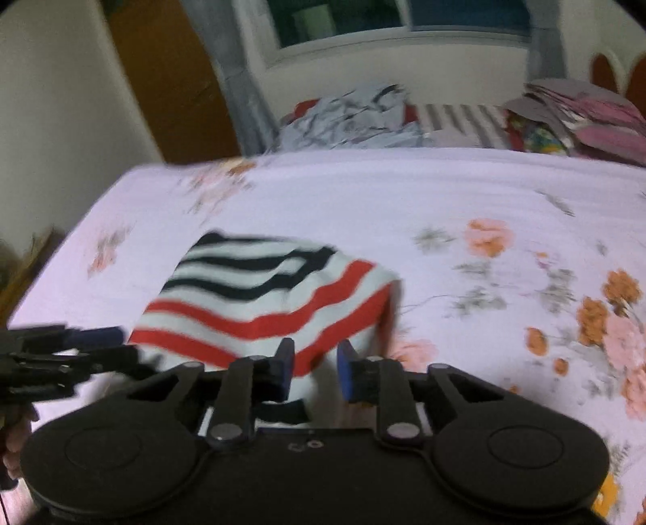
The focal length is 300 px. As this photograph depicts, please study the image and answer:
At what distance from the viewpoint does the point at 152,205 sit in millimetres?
531

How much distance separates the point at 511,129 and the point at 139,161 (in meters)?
2.661

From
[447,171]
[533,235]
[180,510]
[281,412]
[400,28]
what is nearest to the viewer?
[180,510]

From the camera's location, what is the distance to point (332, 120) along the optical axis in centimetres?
114.8

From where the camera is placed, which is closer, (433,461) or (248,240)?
(433,461)

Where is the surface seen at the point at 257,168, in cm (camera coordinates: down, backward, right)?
(-20.2, -53.2, -11.4)

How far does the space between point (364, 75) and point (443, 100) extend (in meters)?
0.484

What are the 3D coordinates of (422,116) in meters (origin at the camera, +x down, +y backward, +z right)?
(-0.819, -1.325, 0.536)

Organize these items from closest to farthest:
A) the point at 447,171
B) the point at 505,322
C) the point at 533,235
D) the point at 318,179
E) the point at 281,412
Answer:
the point at 281,412, the point at 505,322, the point at 533,235, the point at 447,171, the point at 318,179

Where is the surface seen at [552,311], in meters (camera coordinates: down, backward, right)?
(0.032, -0.211, 0.214)

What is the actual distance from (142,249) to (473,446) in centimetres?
51.0

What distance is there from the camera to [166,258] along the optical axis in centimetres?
40.1

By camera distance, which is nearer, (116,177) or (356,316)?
(356,316)

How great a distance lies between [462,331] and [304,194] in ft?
0.968

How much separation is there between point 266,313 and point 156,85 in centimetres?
241.0

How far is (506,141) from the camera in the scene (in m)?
1.011

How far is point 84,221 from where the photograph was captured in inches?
22.47

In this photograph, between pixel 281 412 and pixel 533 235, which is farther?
pixel 533 235

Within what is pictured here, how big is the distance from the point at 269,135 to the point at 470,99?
4.210ft

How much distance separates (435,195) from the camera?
358 millimetres

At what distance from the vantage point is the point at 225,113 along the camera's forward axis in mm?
1799

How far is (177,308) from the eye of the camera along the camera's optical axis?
262 millimetres

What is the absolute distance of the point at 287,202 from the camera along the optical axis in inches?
16.64
